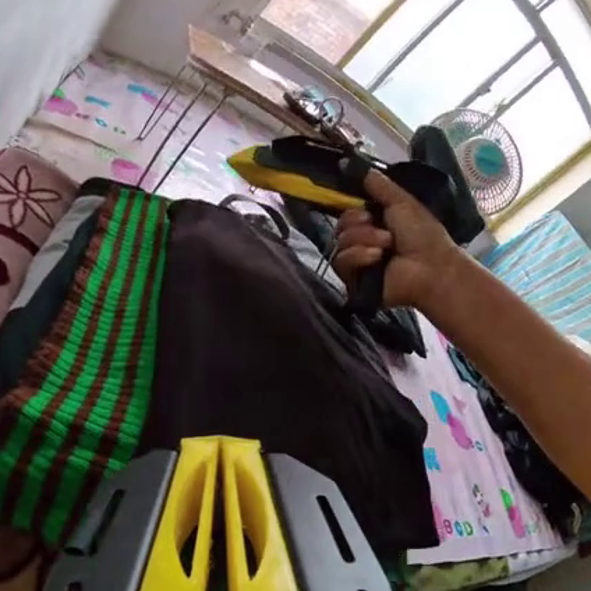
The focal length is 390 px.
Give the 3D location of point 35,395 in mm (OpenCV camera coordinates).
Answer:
(-162, 53, 205)

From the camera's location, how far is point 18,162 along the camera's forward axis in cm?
50.3

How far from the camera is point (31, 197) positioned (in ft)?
1.59

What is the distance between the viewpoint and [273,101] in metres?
0.68

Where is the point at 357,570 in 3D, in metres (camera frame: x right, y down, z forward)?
(0.016, 0.056, 0.069)

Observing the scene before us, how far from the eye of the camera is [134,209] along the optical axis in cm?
46.4

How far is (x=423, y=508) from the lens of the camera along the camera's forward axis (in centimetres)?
30.2

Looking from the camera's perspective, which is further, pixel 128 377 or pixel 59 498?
pixel 128 377

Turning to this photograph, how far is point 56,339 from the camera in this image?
0.838 ft

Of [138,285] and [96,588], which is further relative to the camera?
[138,285]

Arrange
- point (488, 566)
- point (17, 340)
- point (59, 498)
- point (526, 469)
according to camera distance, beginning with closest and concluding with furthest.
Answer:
1. point (59, 498)
2. point (17, 340)
3. point (488, 566)
4. point (526, 469)

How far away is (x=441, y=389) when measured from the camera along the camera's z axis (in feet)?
5.05

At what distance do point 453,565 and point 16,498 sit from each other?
1138 mm

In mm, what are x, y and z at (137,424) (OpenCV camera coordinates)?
(-95, 74, 213)

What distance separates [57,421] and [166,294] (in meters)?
0.14

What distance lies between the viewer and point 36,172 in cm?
52.2

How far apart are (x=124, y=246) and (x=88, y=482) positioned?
0.884 feet

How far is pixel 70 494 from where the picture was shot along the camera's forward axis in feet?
0.59

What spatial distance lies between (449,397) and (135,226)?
1476mm

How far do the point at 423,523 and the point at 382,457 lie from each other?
0.07 m

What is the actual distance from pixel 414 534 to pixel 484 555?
1.10 m

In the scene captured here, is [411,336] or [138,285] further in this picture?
[411,336]

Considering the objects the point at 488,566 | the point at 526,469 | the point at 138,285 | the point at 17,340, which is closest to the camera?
the point at 17,340
